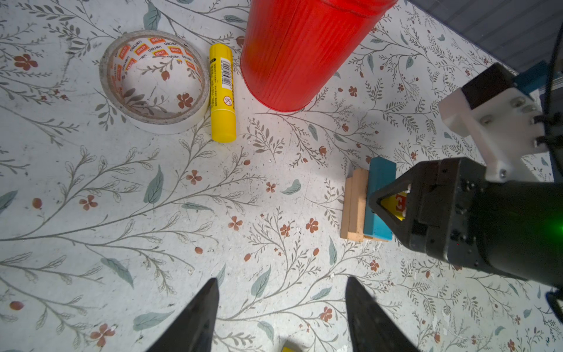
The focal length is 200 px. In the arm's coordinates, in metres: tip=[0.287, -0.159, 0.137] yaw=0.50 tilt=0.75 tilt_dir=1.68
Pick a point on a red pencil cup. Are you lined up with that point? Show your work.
Red pencil cup: at (303, 35)
Where the gripper would land if it went straight down: (239, 254)
Error right in the picture ≈ 0.026 m
Error up in the picture ≈ 0.162 m
Picture right, in the arm's axes = (cos(yaw), sin(yaw)) = (cos(0.50), sin(0.50)) = (0.878, 0.479)
Picture up, in the arm's axes = (-sin(yaw), cos(yaw)) = (-0.479, 0.878)
Move = error right × picture right + error up × picture up = 0.026 × (0.878, 0.479) + 0.162 × (-0.479, 0.878) = (-0.055, 0.155) m
Goal = tip + move = (0.287, -0.159) + (-0.055, 0.155) = (0.232, -0.004) m
Length of the move = √((-0.055)² + 0.155²) = 0.164 m
Lined up (within 0.02 m)? 0.164 ≥ 0.02, so no
